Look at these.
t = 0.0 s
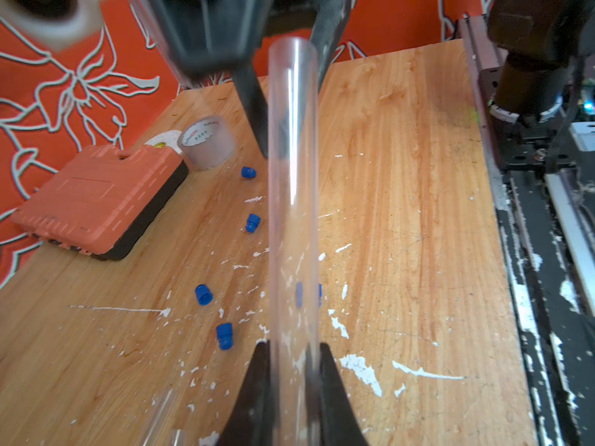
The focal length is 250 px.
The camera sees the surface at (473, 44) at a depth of 44.1 centimeters.
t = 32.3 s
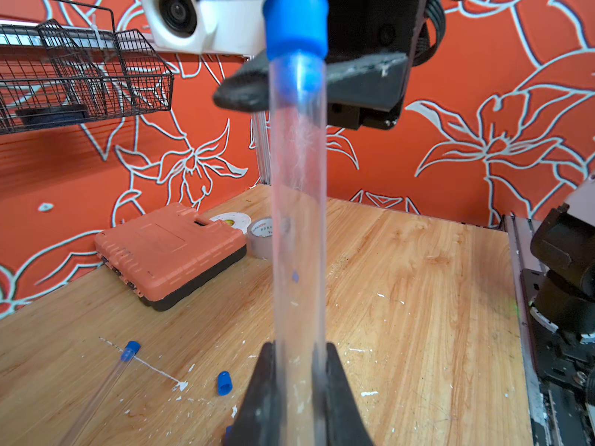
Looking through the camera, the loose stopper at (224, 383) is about 29.8 centimeters away.
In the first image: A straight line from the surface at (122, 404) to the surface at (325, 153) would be 37.0 centimeters long.
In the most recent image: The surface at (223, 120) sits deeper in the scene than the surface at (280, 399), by 67.9 centimeters.
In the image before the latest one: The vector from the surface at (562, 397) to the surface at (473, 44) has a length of 51.4 centimeters.
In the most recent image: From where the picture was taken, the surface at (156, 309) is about 41.0 centimeters away.
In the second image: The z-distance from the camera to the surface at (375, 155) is 70.4 centimeters.
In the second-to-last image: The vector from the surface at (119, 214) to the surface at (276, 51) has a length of 38.2 centimeters.
